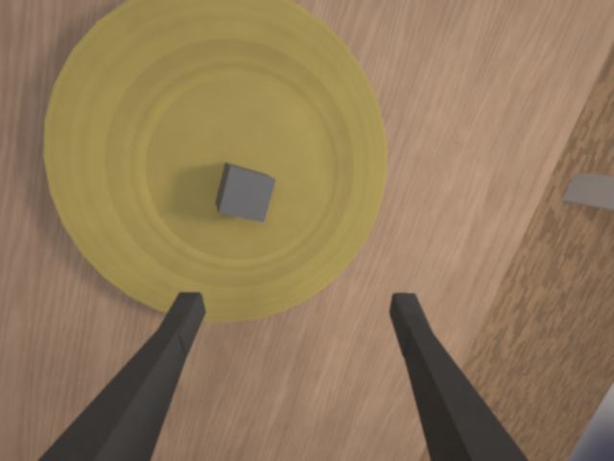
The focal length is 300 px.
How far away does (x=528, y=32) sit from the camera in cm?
31.1

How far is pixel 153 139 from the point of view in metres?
0.22

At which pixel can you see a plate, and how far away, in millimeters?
(196,115), 221 millimeters

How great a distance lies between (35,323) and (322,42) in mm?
309

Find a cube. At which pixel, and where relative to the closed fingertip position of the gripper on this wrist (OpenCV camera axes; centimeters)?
[244, 193], offset (-4.2, -5.3, 11.0)

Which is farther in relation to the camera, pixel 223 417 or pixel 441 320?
pixel 441 320

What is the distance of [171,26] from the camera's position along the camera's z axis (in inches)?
7.55

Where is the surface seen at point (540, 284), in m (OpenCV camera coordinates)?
(1.667, 0.387, 2.108)

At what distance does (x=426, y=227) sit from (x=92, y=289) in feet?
1.09

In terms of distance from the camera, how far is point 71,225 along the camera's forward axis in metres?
0.20

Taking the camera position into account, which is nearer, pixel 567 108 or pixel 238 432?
pixel 238 432

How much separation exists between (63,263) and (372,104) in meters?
0.28

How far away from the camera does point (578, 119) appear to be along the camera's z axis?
173.1 cm

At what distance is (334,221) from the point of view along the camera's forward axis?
28.5 cm

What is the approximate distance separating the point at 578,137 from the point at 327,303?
89.26 inches

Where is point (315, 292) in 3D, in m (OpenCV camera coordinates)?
(0.008, 0.061, 0.290)

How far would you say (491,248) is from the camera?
1.292 feet

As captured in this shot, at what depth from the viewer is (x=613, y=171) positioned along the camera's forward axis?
6.596 ft

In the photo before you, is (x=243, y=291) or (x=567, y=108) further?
(x=567, y=108)
